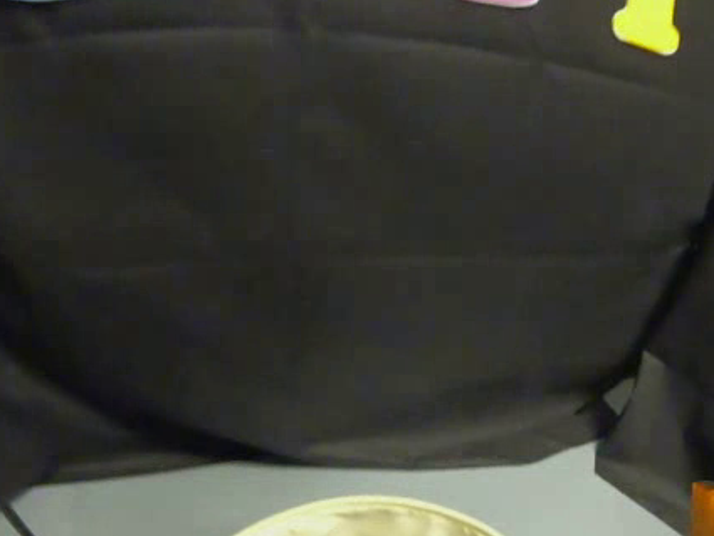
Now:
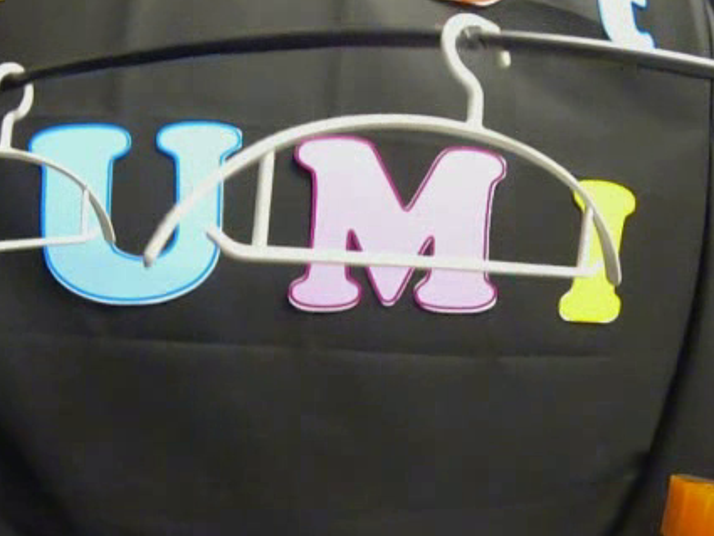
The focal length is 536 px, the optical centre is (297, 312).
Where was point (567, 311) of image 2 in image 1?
[620, 29]
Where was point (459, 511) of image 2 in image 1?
[489, 261]
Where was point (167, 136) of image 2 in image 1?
out of view
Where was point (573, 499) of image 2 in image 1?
[621, 270]
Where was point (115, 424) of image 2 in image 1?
[60, 150]
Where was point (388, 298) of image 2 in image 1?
out of view
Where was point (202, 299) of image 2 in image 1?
out of view
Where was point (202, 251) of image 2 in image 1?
out of view
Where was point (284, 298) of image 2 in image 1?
out of view
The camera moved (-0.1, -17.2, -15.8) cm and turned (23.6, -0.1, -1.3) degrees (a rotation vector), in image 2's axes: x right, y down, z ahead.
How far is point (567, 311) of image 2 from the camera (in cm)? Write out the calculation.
In image 1: (620, 29)
Lens distortion: too large to triangulate
Estimated depth ≈ 83.8 cm
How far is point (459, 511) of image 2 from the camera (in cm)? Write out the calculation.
In image 1: (489, 261)
Lens distortion: too large to triangulate
Estimated depth ≈ 87.0 cm
